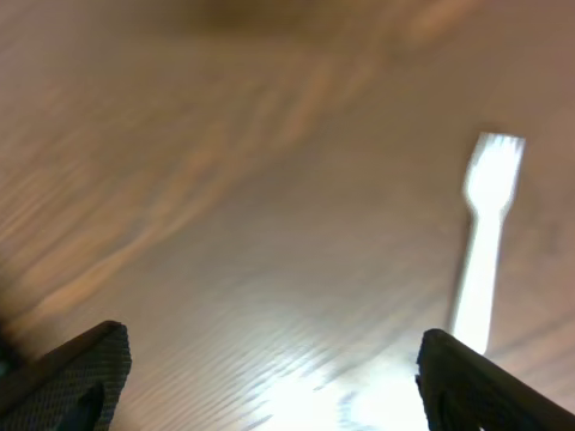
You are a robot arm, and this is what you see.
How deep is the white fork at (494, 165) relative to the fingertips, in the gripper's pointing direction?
19.1 cm
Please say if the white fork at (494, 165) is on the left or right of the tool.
right
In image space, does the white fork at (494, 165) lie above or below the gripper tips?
above
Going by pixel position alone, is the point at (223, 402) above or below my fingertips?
below
